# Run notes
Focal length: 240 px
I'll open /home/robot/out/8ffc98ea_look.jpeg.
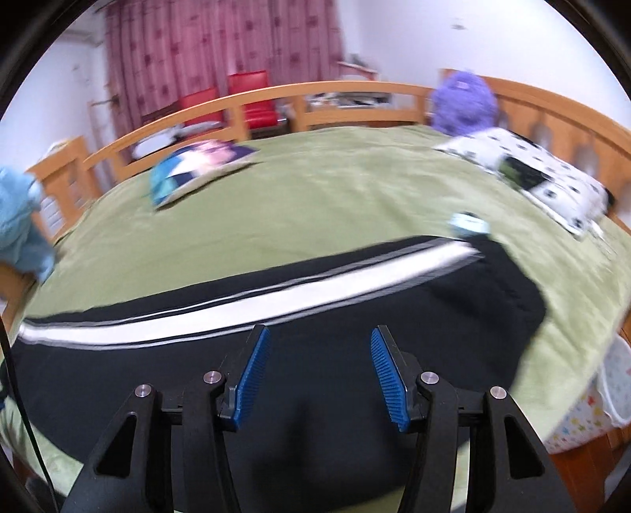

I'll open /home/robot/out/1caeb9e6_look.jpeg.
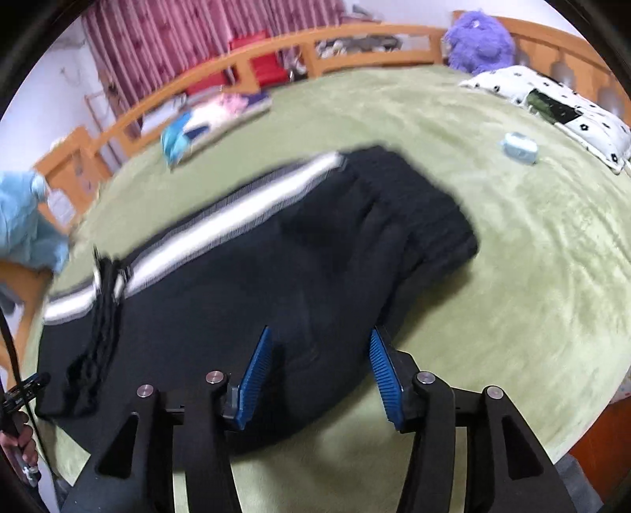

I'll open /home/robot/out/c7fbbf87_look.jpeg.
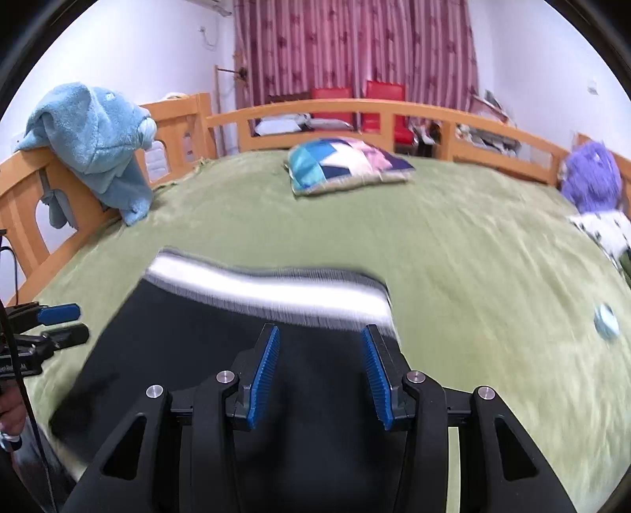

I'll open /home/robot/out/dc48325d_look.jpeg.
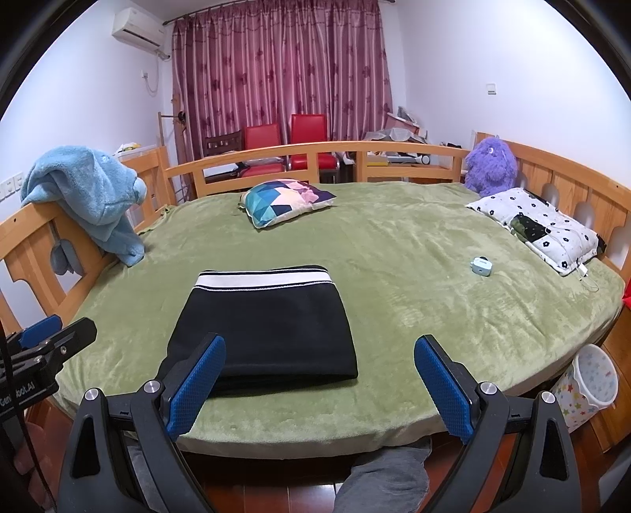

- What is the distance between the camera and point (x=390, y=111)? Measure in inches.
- 88.3 inches
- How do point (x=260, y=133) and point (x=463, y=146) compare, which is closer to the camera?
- point (x=463, y=146)
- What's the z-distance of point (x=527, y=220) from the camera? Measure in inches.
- 28.9 inches
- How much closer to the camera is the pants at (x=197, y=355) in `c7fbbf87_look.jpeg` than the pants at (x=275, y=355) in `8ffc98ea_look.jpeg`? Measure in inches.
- 1.8 inches
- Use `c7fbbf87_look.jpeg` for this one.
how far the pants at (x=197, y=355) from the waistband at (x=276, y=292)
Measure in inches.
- 3.6 inches
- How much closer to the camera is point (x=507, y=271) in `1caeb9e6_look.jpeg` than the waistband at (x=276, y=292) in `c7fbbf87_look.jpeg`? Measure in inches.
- 2.5 inches
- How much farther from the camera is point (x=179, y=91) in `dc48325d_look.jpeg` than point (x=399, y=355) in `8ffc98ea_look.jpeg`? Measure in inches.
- 67.3 inches
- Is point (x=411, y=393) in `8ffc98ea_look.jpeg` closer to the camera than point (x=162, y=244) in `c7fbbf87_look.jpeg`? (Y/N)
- Y
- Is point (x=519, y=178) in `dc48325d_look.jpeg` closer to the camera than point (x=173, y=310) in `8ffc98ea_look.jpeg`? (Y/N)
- N
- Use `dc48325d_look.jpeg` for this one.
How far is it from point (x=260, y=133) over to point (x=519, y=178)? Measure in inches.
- 87.9 inches
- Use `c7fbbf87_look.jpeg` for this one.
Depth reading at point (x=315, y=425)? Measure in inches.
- 5.1 inches
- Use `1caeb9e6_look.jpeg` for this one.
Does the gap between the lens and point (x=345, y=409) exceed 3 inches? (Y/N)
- Y
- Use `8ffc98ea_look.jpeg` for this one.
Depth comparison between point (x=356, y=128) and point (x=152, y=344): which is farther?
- point (x=356, y=128)
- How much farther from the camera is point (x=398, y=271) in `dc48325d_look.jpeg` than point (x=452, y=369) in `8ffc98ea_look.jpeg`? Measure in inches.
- 16.6 inches
